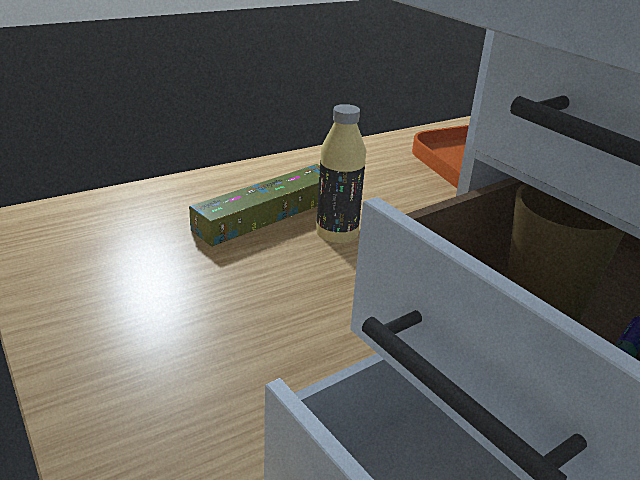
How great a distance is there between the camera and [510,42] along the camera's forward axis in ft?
1.292

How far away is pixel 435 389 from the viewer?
1.099 ft

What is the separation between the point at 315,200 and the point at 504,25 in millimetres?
637

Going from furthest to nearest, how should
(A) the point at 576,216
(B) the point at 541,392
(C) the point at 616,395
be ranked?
(A) the point at 576,216
(B) the point at 541,392
(C) the point at 616,395

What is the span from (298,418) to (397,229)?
0.438 feet

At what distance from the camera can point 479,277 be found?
336 millimetres

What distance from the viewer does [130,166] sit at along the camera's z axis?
280.1 centimetres

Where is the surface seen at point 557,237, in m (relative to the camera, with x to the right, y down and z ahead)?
(0.148, -0.002, 0.400)

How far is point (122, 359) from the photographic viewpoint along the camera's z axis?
1.980 feet

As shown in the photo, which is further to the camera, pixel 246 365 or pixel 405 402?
pixel 246 365

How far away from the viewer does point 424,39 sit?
193.35 inches

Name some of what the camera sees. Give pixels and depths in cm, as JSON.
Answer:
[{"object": "box", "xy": [255, 206], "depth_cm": 79.6}]

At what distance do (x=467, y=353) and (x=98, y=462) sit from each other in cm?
31.4

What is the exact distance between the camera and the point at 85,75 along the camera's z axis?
3792 mm

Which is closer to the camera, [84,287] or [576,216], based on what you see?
[576,216]

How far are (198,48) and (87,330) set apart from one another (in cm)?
404.9

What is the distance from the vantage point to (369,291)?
0.422 meters

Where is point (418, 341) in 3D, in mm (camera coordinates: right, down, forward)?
(60, 62, 394)
